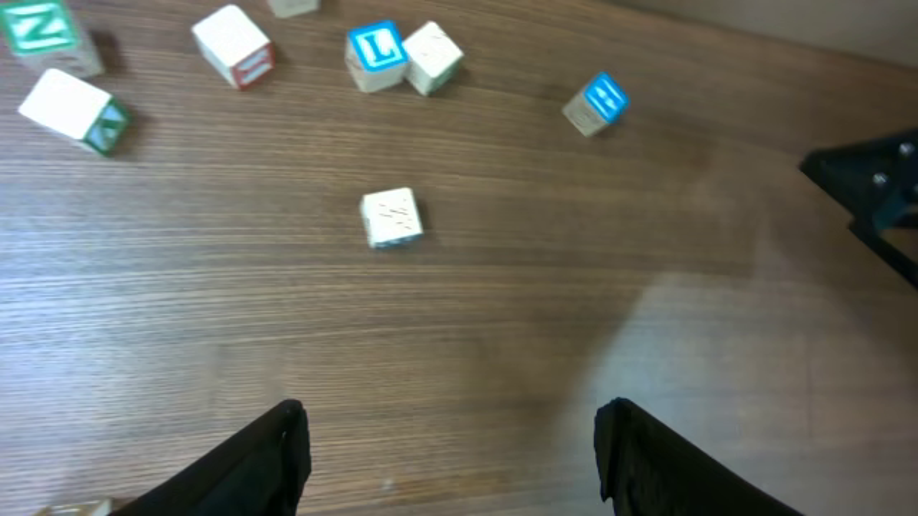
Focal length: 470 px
- Must the end effector translate rightward to align with the pale wooden cube at 234,43? Write 1 for yes and 0 for no.
- 0
- What is the current distance between the fingertips and the blue-faced cube at 597,105 in centimetres? Answer in a sentence.
- The blue-faced cube at 597,105 is 30.9 centimeters away.
- In the gripper's own coordinates, how far up or down is the pale wooden cube at 234,43 from its approach axis in centimetres? Answer in a sentence.
- Shift 6.7 centimeters up to line up.
